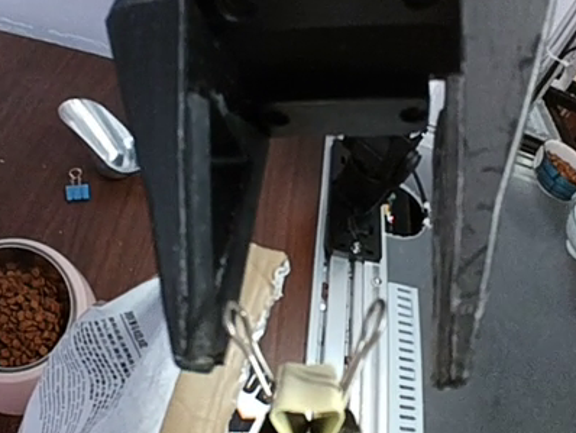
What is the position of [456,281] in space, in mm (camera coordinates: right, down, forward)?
(29, 12, 81)

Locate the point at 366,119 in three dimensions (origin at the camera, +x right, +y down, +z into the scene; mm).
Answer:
(22, -27, 135)

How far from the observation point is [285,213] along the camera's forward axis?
0.58m

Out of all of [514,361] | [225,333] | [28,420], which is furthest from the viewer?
[514,361]

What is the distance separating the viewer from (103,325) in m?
0.22

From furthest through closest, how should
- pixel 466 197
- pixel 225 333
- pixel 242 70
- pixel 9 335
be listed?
pixel 9 335 → pixel 242 70 → pixel 225 333 → pixel 466 197

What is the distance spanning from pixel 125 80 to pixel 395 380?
457mm

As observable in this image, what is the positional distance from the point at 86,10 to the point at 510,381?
795 millimetres

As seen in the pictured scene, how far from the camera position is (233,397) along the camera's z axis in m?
0.18

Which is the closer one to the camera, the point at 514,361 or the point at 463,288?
the point at 463,288

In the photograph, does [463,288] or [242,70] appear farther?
[242,70]

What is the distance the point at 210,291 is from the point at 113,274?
0.41m

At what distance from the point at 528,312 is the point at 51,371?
56.4 centimetres

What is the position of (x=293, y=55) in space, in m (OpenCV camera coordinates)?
(0.001, -0.042, 0.123)

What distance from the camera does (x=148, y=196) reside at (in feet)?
0.30

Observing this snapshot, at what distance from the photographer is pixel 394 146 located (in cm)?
50.5

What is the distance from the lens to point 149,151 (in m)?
0.09

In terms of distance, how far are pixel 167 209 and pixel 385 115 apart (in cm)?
7.1

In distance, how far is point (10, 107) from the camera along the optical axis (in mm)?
559

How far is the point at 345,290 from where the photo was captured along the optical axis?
0.54m

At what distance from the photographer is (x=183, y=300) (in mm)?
90

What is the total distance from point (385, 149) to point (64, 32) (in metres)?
0.56

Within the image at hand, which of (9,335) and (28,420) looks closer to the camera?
(28,420)
